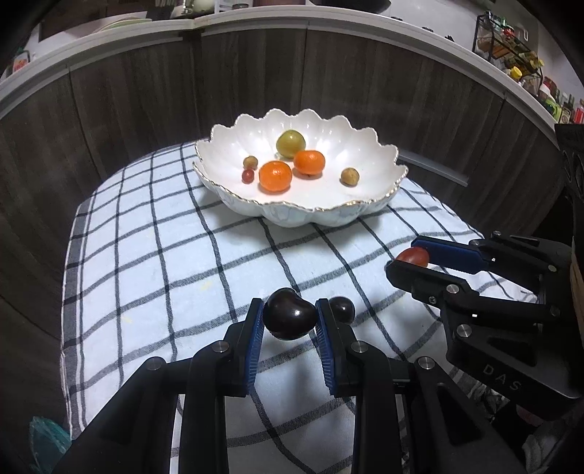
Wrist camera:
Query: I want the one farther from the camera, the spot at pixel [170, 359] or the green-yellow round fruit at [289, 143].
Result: The green-yellow round fruit at [289, 143]
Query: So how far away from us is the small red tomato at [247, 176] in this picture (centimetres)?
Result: 29.7 cm
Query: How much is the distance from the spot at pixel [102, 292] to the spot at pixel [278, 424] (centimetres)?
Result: 22.1 cm
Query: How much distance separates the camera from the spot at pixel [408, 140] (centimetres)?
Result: 54.1 cm
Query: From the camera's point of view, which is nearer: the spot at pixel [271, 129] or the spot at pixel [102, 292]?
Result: The spot at pixel [102, 292]
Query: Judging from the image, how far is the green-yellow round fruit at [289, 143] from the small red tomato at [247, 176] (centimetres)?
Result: 9.0 cm
